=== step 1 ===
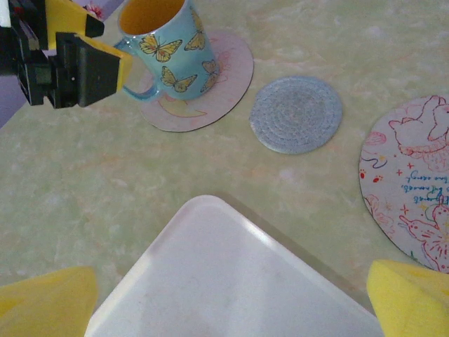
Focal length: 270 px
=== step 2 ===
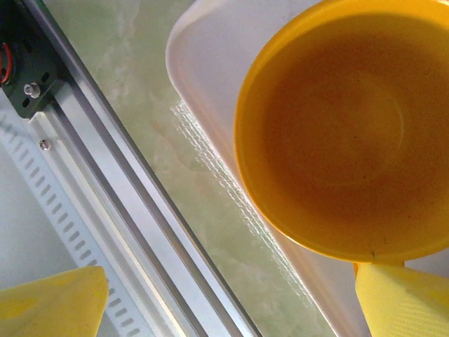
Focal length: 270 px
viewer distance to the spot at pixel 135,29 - 215mm
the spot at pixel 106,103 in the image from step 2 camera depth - 234mm
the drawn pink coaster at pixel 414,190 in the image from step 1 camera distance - 257mm
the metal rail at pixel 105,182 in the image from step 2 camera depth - 247mm
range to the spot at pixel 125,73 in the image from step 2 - 223mm
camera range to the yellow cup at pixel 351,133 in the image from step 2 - 156mm
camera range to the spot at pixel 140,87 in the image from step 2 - 220mm
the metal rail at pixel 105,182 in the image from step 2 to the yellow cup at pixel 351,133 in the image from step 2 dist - 206mm
